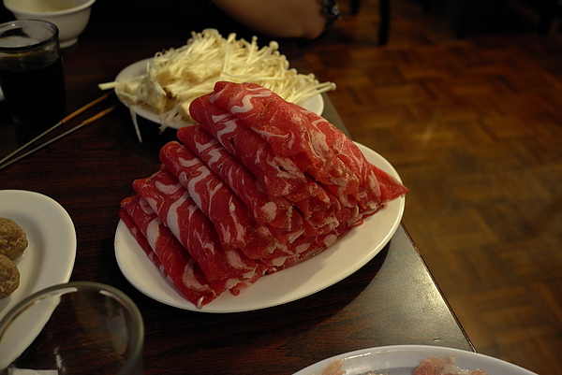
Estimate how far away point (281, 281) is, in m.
0.478
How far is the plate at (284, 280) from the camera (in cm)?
49.2
